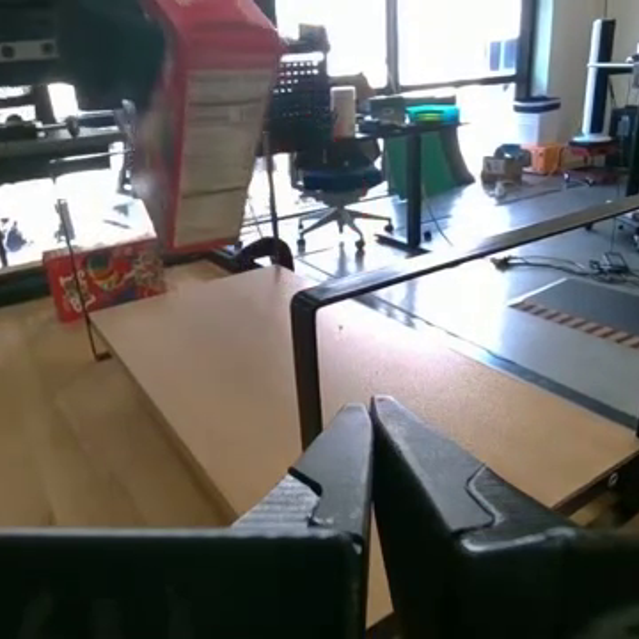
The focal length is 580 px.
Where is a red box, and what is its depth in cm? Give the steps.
Position in the image: (118, 268)
Opposite edges: (49, 288), (159, 259)
Size in the image = sqrt((159 - 49)^2 + (288 - 259)^2) = 114 px
Physical size: about 12.0 cm
Distance from the camera = focal length * physical size / size in the image = 580 * 12.0 / 114 = 61.1 cm
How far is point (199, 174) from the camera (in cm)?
26.5
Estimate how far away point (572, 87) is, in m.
5.105
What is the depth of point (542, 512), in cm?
6.3
